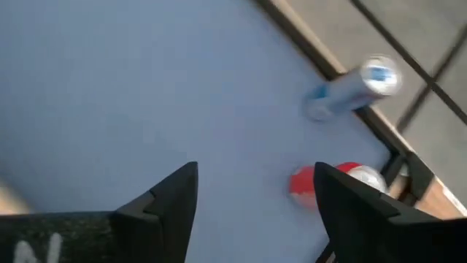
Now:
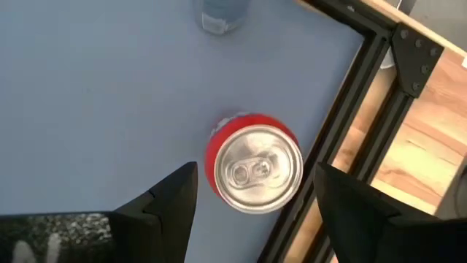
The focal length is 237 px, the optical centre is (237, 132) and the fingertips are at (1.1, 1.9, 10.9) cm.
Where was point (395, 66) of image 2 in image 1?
[408, 176]
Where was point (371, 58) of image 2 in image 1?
[395, 167]
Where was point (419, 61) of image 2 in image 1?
[423, 178]
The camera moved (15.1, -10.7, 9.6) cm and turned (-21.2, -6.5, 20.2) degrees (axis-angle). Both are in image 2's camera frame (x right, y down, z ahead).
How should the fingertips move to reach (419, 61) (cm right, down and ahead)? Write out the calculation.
Match in image 1: (423, 178)
Lens distortion: small
Corrected for the turn = (423, 178) rotated by (21.2, 6.5, -20.2) degrees = (471, 7)
Parallax in y = 7 - 61 = -54 px
Pixels from centre = 7 - 132 = -125 px
Depth = (focal length · move down - pixels from centre · move ahead) / parallax = (237 · (-10.7) - (-125) · 9.6) / (-54) = (-2535.9 - (-1200)) / (-54) = -1335.9 / (-54) = 24.7 cm
Right of the camera ≈ 19.3 cm
Down from the camera ≈ -7.5 cm
From the fingertips = (right, down, depth) - fingertips = (19.3, -7.5, 24.7) - (1.1, 1.9, 10.9) = (18.2, -9.4, 13.8) cm
Between the fingers? no
